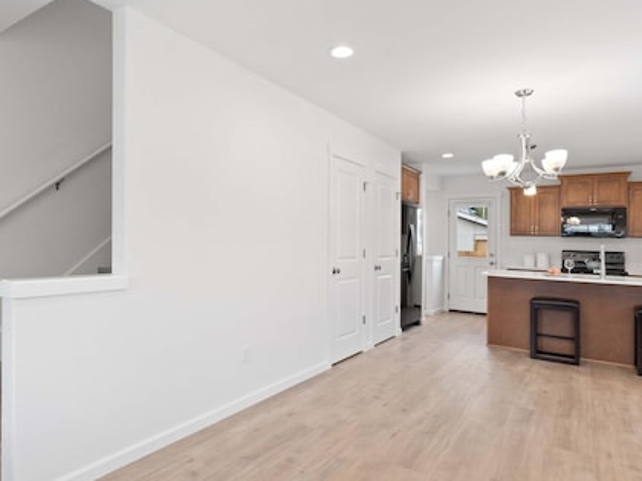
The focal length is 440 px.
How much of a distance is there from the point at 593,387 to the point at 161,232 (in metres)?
4.12

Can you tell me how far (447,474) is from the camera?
8.42 ft

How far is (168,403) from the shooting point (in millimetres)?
2681

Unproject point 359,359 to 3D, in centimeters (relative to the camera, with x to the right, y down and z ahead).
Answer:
(40, 130, 496)

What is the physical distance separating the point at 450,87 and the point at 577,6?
4.34ft

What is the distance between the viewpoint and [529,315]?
576 centimetres

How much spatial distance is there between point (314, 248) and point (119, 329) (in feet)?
7.31

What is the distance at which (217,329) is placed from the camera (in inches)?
122

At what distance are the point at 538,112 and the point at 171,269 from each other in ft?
13.2

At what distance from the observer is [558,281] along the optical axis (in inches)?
225

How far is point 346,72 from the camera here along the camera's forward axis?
141 inches

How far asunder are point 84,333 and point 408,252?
5233 millimetres

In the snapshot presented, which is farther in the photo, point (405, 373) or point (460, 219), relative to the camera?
point (460, 219)

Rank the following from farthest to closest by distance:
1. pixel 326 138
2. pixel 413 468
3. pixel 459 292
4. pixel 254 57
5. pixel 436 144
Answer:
pixel 459 292 → pixel 436 144 → pixel 326 138 → pixel 254 57 → pixel 413 468

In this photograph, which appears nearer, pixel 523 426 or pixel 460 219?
pixel 523 426

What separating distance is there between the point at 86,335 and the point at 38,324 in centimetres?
27

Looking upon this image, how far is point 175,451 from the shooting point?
8.51 ft

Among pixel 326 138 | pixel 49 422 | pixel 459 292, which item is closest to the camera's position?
pixel 49 422

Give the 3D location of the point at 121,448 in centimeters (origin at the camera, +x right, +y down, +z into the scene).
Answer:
(-113, 118, 237)

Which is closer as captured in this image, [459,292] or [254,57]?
[254,57]

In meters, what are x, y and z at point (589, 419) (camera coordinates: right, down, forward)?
(1.94, 1.32, 3.59)

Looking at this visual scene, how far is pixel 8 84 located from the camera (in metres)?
2.89

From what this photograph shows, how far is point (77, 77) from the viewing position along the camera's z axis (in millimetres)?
3398
